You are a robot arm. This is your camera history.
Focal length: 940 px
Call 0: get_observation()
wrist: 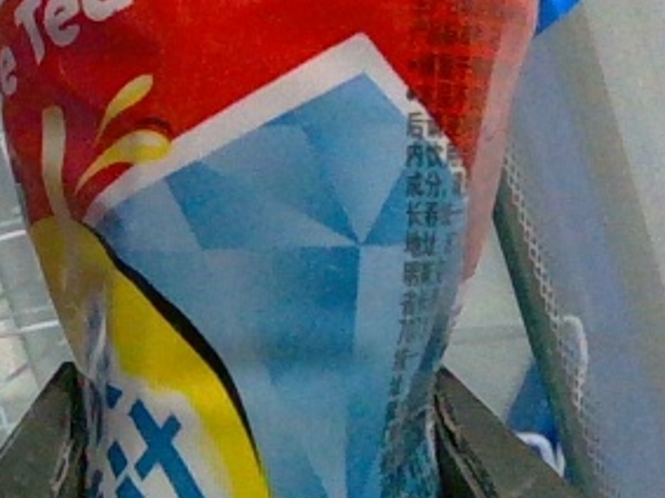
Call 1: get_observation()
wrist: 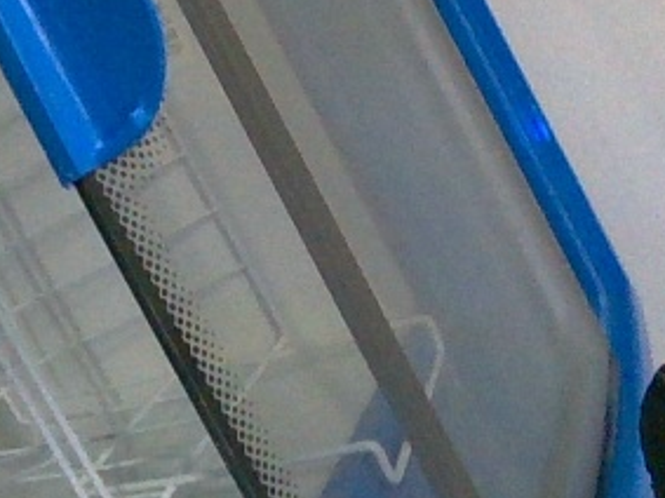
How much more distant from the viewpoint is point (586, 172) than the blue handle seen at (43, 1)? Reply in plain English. Something like 40.7 cm.
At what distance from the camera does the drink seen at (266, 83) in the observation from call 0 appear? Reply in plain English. Close to 6.8 cm.
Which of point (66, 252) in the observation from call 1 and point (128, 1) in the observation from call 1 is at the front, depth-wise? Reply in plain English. It's point (128, 1) in the observation from call 1.
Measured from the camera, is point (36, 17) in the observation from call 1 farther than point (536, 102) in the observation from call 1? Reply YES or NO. NO
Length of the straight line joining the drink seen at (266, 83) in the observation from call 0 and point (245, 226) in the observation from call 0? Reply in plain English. Roughly 1.1 cm.
